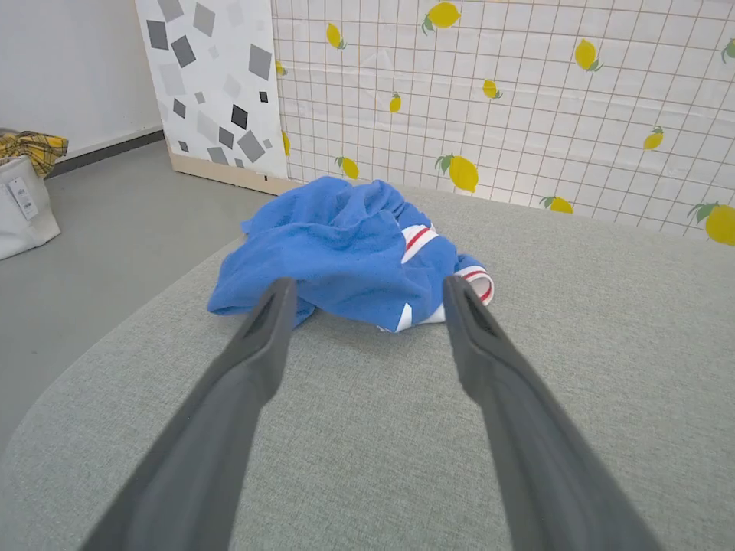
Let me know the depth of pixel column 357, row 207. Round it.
About 28 cm.
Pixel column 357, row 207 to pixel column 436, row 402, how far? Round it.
About 15 cm.
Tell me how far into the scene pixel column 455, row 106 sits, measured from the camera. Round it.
About 90 cm.
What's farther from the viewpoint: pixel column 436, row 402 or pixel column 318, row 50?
Pixel column 318, row 50.
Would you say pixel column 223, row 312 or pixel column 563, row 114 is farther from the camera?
Pixel column 563, row 114.
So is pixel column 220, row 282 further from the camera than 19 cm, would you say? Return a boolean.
True
